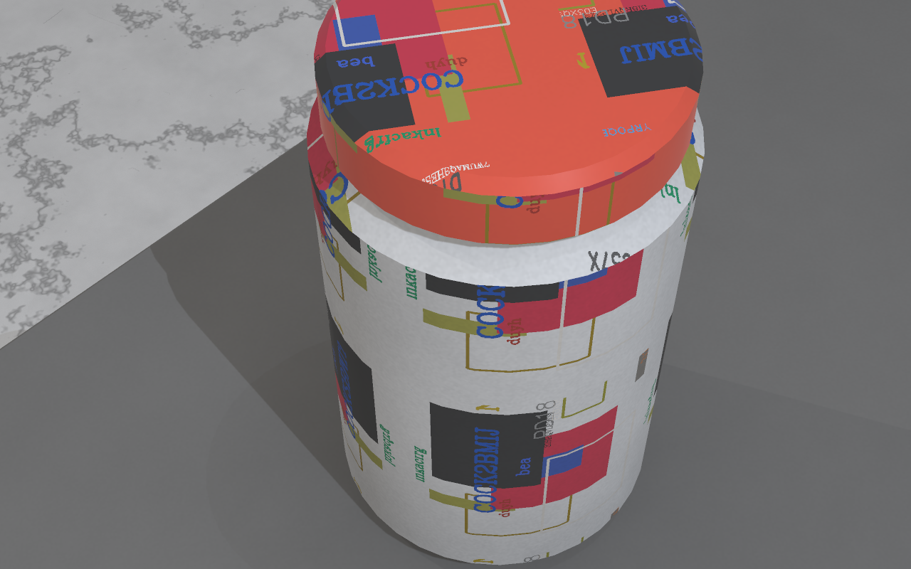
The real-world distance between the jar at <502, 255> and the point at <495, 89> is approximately 1.0 inches.
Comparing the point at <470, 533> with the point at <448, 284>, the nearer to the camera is the point at <448, 284>.
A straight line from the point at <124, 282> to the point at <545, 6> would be 6.3 inches long.
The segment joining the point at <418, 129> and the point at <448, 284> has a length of 1.0 inches.
